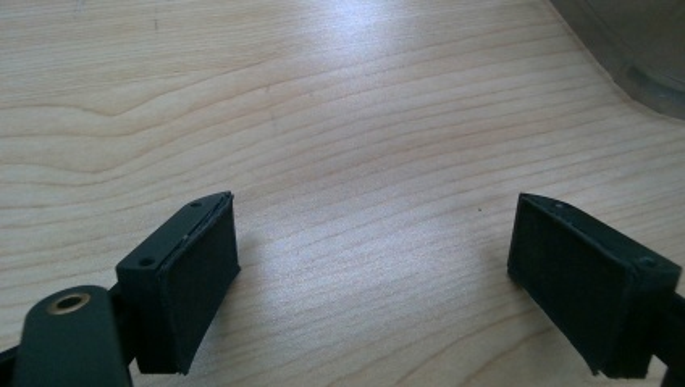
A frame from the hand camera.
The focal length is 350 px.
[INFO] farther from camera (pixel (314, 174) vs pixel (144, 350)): pixel (314, 174)
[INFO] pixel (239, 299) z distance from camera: 3.8 inches
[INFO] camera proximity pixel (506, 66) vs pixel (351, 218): pixel (351, 218)
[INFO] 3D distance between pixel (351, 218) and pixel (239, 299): 1.6 inches
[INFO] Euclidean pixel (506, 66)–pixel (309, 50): 3.2 inches
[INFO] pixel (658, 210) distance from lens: 4.4 inches
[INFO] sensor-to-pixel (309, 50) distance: 5.7 inches
